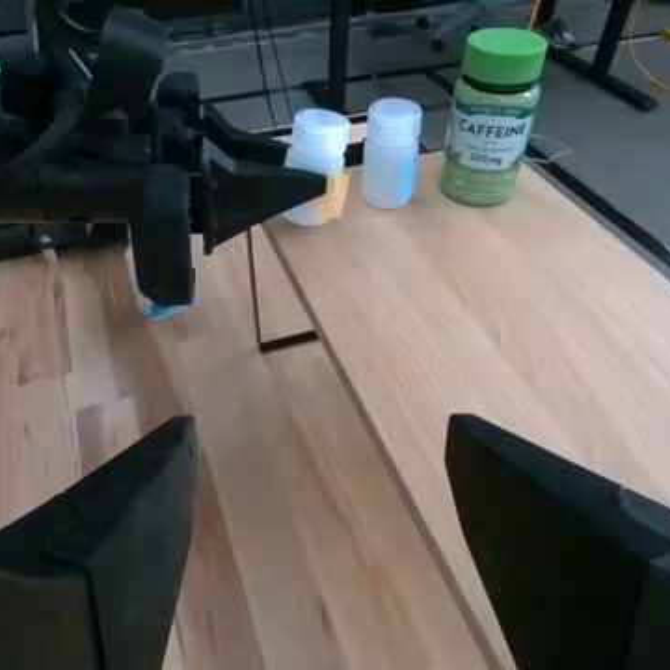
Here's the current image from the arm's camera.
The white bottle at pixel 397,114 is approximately 32 millimeters in width.
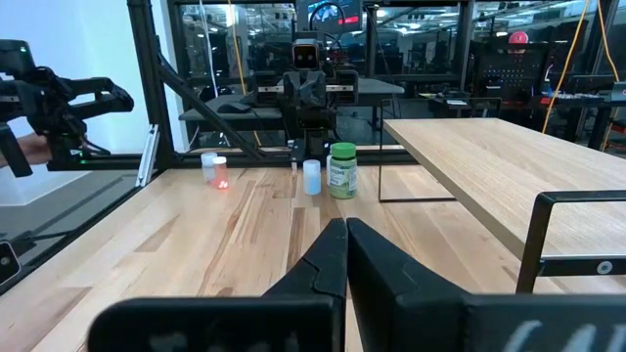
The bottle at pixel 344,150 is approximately 47 millimeters in width.
